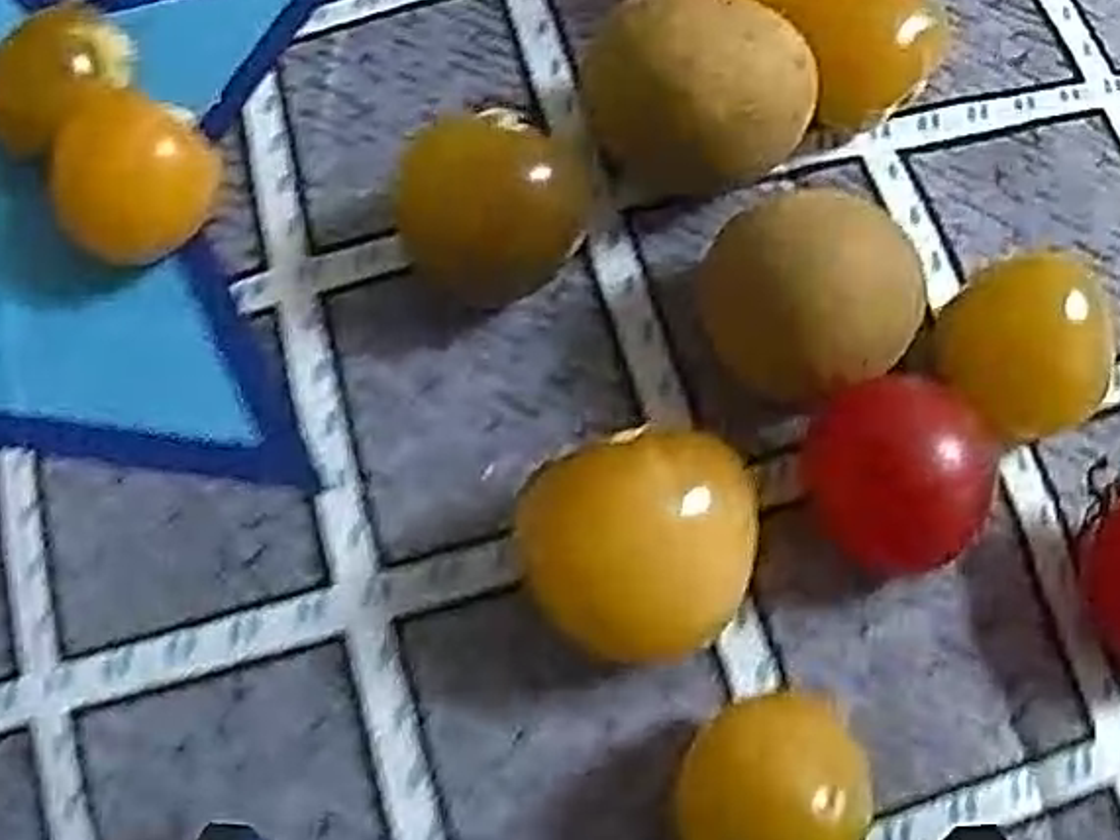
(1) Packing a shelf left to right in the order shown in the photo, does the small yellow fruit @ (136, 167) go in before or after the dark red fruit @ (899, 460)?
Solution: before
(2) Which direction, right or left from the camera's perspective, does the dark red fruit @ (899, 460) travel if someone pushes it directly toward the small yellow fruit @ (136, 167)?
Solution: left
(3) Would the dark red fruit @ (899, 460) have a smaller row number than the small yellow fruit @ (136, 167) in an image array where row 0 is the top?
Solution: no
(4) Zoomed in at the top of this image and scrolling down, which of the dark red fruit @ (899, 460) or the small yellow fruit @ (136, 167) comes into view first?
Solution: the small yellow fruit
